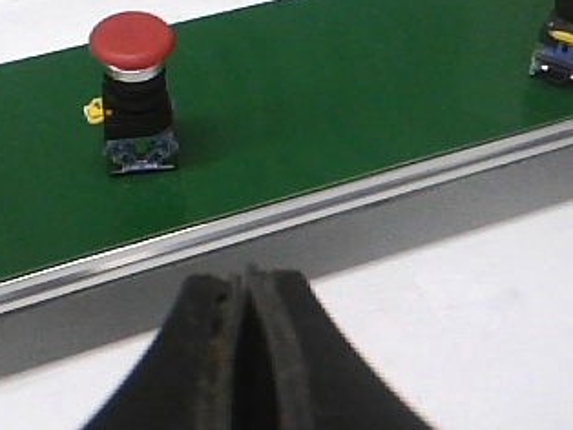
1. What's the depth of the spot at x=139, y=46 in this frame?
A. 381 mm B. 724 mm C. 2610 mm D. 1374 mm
A.
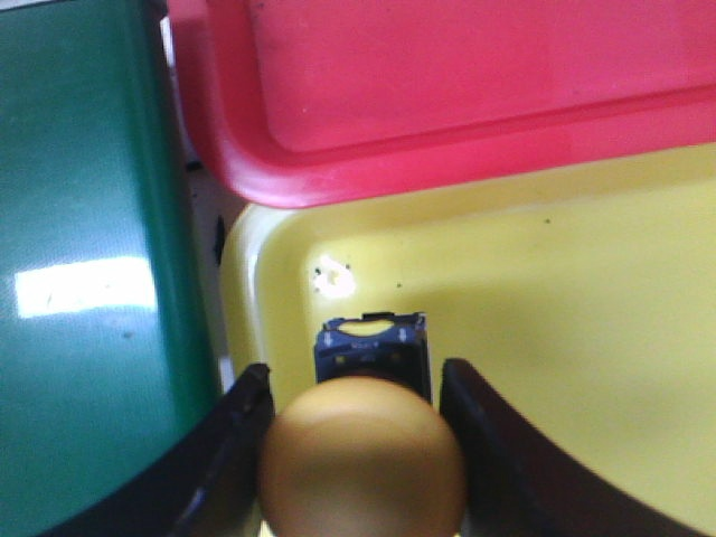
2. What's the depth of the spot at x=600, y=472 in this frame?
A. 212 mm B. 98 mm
A.
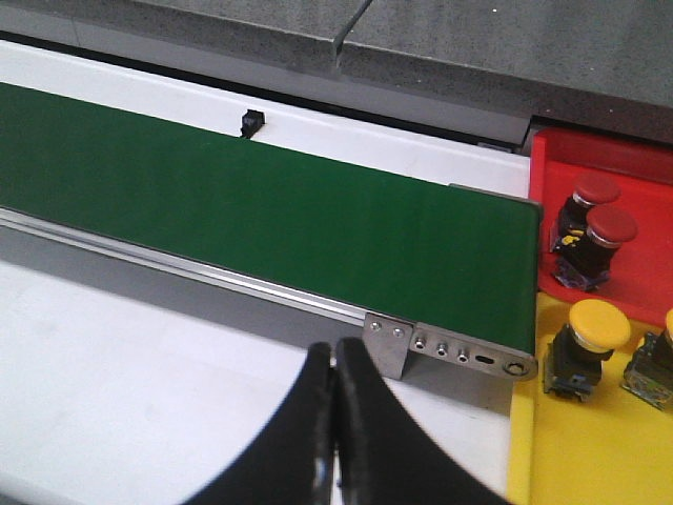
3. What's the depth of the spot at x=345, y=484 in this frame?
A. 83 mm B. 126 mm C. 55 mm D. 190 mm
A.
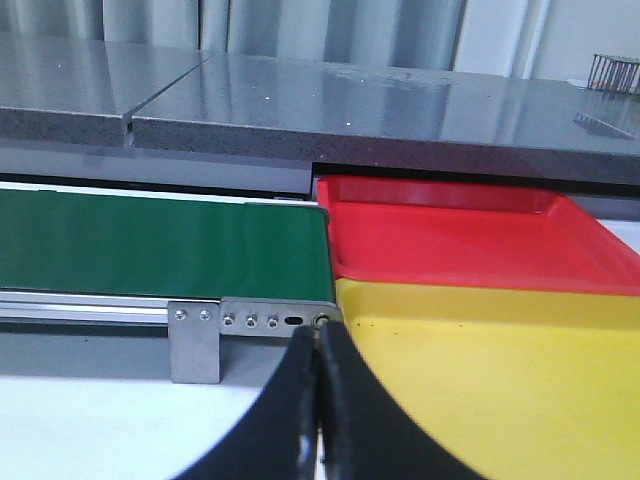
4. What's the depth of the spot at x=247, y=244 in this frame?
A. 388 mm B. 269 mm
A.
